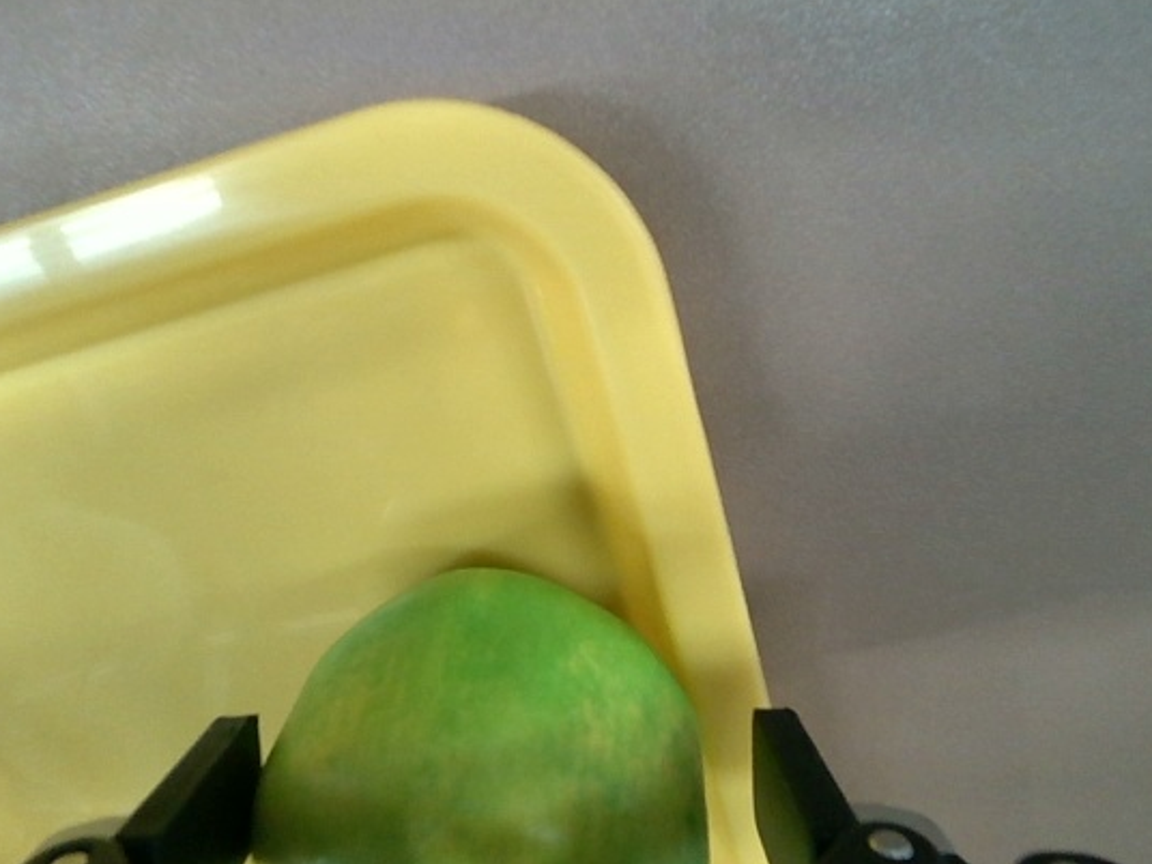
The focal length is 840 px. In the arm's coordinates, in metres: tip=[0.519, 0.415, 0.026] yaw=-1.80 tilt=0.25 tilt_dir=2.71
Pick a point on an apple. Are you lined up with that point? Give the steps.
Apple: pixel (484, 764)
Going straight down, the gripper lands at: (520, 650)
Error right in the picture ≈ 0.001 m
Error up in the picture ≈ 0.026 m (measured in the arm's xy plane; from this camera angle, the point appears below the landing spot)
Picture right, in the arm's axes = (cos(yaw), sin(yaw)) = (cos(-1.80), sin(-1.80)) = (-0.227, -0.974)
Picture up, in the arm's axes = (-sin(yaw), cos(yaw)) = (0.974, -0.227)
Move = error right * picture right + error up * picture up = 0.001 * (-0.227, -0.974) + 0.026 * (0.974, -0.227) = (0.025, -0.007) m
Target = tip + move = (0.519, 0.415) + (0.025, -0.007) = (0.544, 0.408) m
Length of the move = sqrt(0.025^2 + (-0.007)^2) = 0.026 m
Lined up (within 0.02 m)? 0.026 >= 0.02, so no
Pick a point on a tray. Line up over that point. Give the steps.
Tray: pixel (198, 409)
Going straight down, the gripper lands at: (520, 650)
Error right in the picture ≈ -0.059 m
Error up in the picture ≈ 0.062 m
Picture right, in the arm's axes = (cos(yaw), sin(yaw)) = (cos(-1.80), sin(-1.80)) = (-0.227, -0.974)
Picture up, in the arm's axes = (-sin(yaw), cos(yaw)) = (0.974, -0.227)
Move = error right * picture right + error up * picture up = -0.059 * (-0.227, -0.974) + 0.062 * (0.974, -0.227) = (0.074, 0.043) m
Target = tip + move = (0.519, 0.415) + (0.074, 0.043) = (0.593, 0.458) m
Length of the move = sqrt(0.074^2 + 0.043^2) = 0.086 m
Already lined up (within 0.02 m)? 0.086 >= 0.02, so no
